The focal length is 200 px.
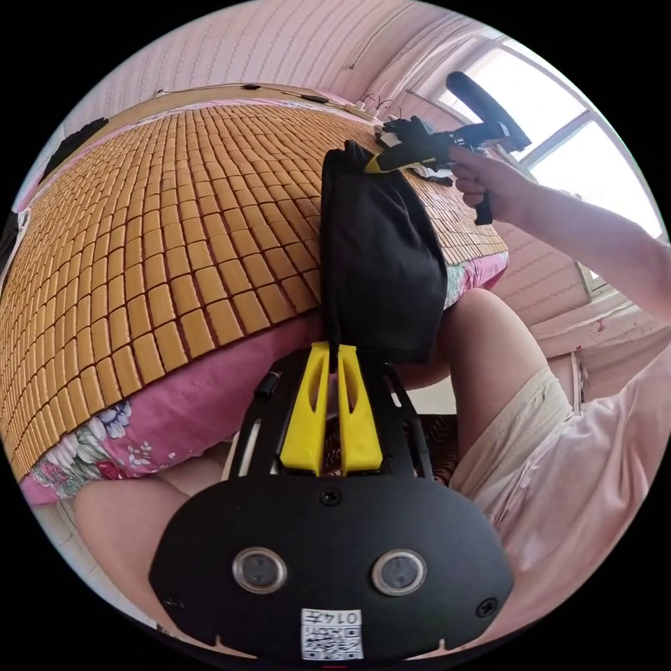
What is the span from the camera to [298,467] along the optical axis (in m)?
0.059

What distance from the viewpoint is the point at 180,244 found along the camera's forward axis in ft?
0.456

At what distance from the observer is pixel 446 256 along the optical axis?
31.7 centimetres

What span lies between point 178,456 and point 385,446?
17.3 centimetres

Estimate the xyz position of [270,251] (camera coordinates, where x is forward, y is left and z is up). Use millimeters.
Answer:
(177, 66, 92)

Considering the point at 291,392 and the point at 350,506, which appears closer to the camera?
the point at 350,506

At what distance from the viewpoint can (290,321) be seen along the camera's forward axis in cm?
16.6

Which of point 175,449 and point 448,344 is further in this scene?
point 448,344

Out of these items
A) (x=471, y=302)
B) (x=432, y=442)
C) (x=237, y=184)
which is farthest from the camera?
(x=471, y=302)

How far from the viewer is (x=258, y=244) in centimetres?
17.4

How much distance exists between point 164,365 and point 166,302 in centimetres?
5.2

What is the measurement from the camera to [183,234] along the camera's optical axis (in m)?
0.143

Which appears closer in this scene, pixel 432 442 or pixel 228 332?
pixel 228 332

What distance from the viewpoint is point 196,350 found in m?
0.126

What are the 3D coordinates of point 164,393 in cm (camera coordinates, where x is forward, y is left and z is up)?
(11.1, 13.1, -3.7)

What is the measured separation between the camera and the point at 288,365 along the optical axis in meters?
0.099

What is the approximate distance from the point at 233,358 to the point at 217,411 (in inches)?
1.78

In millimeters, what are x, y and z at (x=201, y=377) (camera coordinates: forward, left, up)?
(128, 104, -25)

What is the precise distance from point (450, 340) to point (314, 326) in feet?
0.905

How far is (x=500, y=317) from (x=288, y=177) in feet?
1.334

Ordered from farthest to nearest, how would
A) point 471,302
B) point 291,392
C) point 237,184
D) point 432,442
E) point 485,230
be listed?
1. point 485,230
2. point 471,302
3. point 432,442
4. point 237,184
5. point 291,392

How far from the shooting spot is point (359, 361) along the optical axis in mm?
106

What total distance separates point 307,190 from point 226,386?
0.266m
